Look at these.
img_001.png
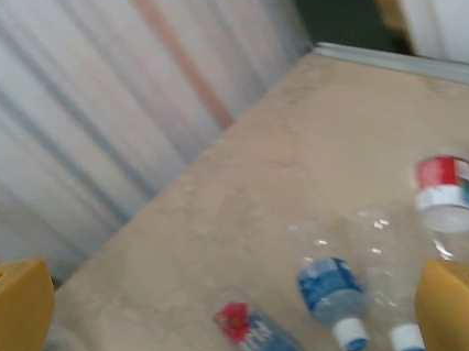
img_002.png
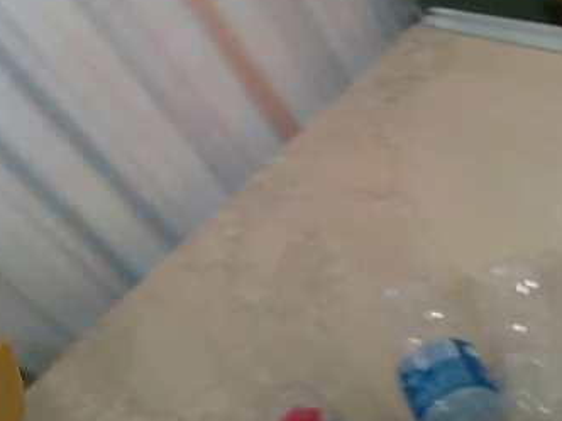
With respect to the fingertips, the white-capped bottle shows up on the right side of the frame.
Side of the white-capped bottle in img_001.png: right.
